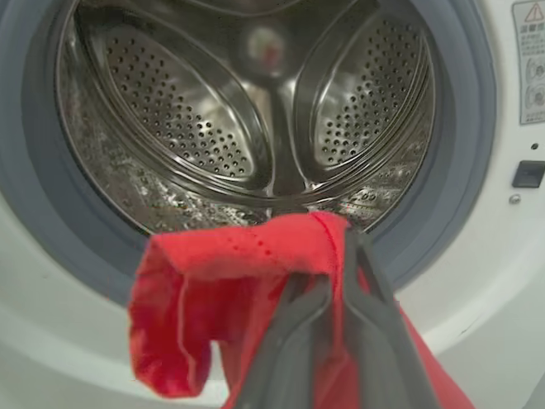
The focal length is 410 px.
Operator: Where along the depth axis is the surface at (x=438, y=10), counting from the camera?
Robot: Depth: 22.0 cm.
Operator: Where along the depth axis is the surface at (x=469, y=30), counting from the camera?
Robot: Depth: 22.6 cm.
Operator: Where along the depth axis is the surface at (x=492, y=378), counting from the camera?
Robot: Depth: 37.8 cm.
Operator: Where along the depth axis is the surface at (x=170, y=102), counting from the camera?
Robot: Depth: 66.2 cm.
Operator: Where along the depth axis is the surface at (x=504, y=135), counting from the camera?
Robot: Depth: 26.1 cm.
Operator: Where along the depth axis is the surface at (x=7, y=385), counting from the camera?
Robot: Depth: 38.5 cm.
